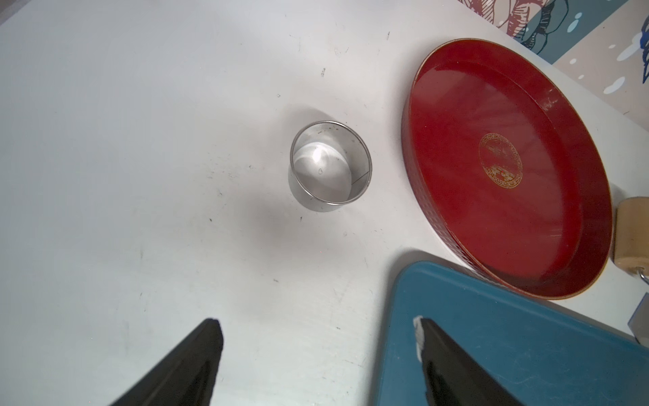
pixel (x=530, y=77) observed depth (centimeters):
32.4
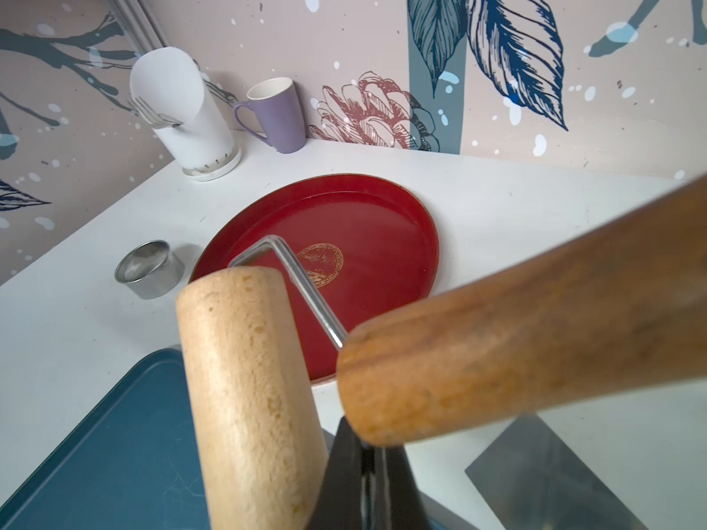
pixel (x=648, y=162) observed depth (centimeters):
36.2
